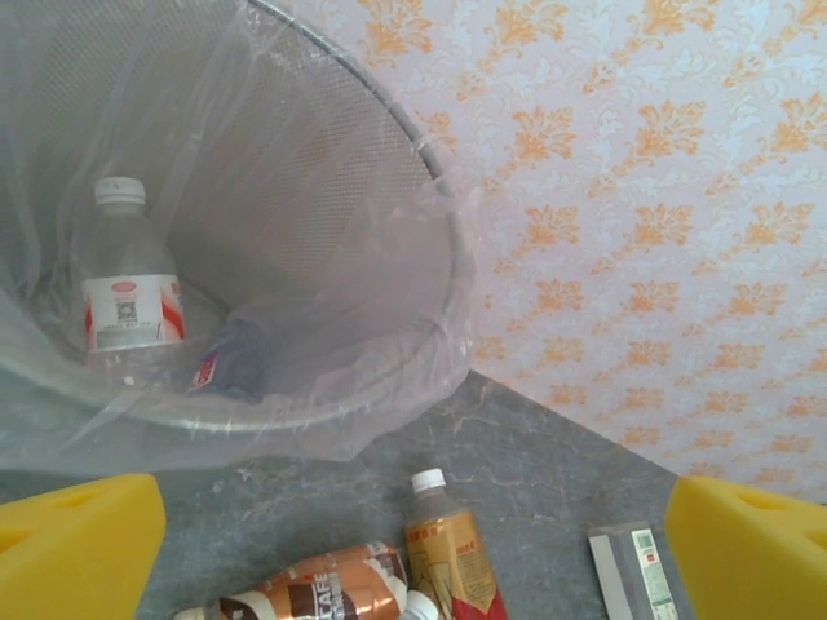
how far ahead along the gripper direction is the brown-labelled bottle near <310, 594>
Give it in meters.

0.166

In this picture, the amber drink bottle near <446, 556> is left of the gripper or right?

right

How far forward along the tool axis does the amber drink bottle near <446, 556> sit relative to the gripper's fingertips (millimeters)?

229

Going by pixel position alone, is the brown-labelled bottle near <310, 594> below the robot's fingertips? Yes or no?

yes

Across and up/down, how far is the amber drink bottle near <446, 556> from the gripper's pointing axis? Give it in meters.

0.029 right, 0.304 down

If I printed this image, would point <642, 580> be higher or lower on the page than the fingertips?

lower

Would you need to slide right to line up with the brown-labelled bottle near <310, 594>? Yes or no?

no

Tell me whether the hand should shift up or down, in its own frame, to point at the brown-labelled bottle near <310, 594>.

down

